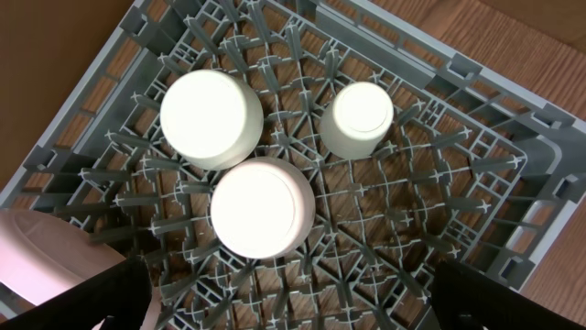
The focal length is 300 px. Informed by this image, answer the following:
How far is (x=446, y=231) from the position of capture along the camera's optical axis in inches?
14.07

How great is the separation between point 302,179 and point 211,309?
8.34 inches

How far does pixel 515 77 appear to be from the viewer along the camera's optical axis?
14.84 inches

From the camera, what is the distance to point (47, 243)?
24.7cm

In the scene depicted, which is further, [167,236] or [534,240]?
[167,236]

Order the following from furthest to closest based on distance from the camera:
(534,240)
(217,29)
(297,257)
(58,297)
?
(217,29), (297,257), (534,240), (58,297)

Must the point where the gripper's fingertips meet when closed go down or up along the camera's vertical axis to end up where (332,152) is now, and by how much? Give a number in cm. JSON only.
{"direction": "up", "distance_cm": 4.8}

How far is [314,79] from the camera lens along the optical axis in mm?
383

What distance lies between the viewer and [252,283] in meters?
0.379

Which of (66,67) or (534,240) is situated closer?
(534,240)

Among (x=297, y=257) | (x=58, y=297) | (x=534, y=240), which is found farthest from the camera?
(x=297, y=257)

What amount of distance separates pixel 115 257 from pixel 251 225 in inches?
6.33

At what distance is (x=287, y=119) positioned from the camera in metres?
0.395

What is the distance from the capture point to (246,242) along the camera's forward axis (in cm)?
30.2

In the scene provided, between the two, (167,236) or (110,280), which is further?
(167,236)

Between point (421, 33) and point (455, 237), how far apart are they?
0.779 feet

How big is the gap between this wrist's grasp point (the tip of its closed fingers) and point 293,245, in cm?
22.4

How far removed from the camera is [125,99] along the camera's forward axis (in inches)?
15.31

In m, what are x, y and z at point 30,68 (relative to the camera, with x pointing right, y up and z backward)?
(-0.329, 0.121, -0.373)

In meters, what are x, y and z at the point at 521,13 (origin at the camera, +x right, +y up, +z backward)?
(0.295, 0.192, -0.375)

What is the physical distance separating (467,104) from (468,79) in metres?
0.054

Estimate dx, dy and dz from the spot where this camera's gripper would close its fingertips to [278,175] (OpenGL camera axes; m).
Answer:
(-0.011, 0.023, -0.210)

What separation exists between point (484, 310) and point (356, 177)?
1.043 feet

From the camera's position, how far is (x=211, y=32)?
419mm

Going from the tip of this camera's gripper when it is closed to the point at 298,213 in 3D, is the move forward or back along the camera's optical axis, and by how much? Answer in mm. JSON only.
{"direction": "forward", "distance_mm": 205}

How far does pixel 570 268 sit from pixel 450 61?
0.940 feet

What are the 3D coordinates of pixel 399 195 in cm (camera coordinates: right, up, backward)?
(13.8, -4.0, -37.3)
